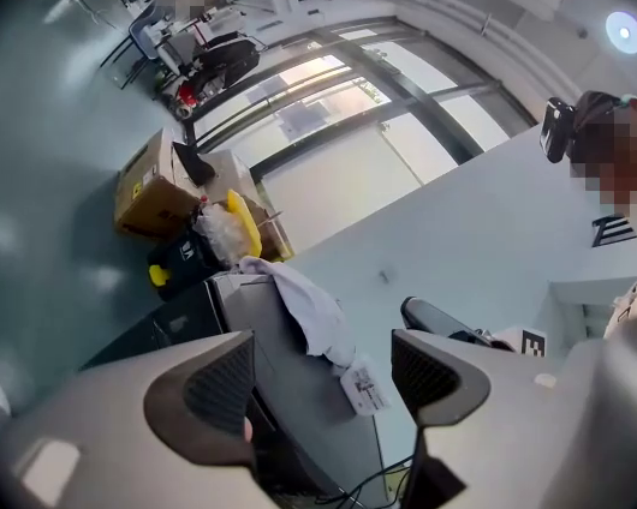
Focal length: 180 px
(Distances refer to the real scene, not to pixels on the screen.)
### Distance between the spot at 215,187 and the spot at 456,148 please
About 2.07 m

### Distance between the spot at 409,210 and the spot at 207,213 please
About 1.11 m

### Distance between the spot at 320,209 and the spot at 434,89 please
About 2.02 m

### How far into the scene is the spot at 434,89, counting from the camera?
About 1.40 m

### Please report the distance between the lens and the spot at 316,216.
About 1.47 m

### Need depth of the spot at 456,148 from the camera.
About 1.31 m

